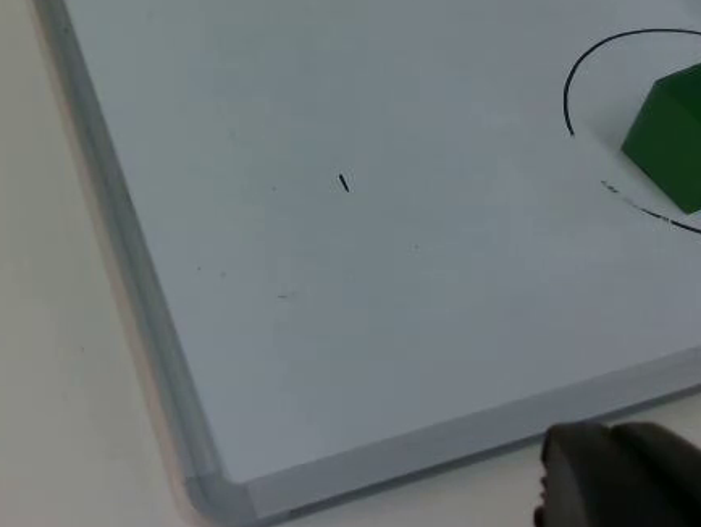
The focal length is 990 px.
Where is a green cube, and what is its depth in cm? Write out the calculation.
Location: (685, 133)
Opposite edges: (675, 71), (675, 204)
Size in the image = 204 - 71 = 133 px
Real size ≈ 6.6 cm
Distance = focal length × real size / size in the image = 990 × 6.6 / 133 = 49.1 cm
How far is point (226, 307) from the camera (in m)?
0.46
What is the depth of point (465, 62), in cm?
56.4
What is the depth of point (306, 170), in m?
0.51
